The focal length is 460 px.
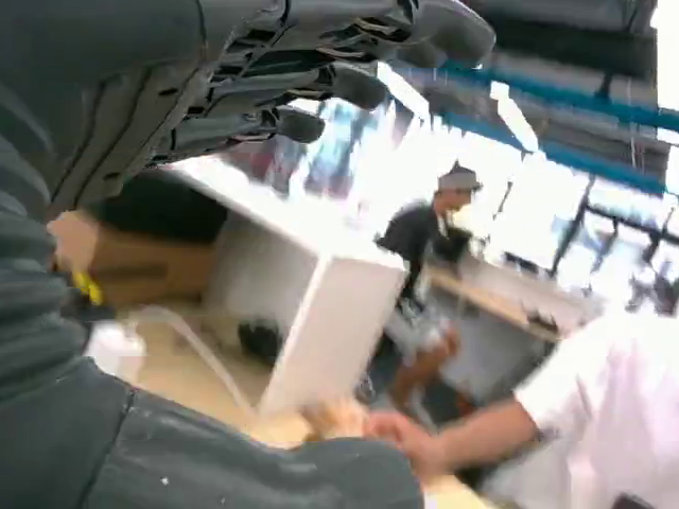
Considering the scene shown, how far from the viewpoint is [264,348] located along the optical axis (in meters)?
0.747

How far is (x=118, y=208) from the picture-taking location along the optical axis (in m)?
0.710

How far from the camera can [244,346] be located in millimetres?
756

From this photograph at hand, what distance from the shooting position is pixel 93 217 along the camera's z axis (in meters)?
0.727
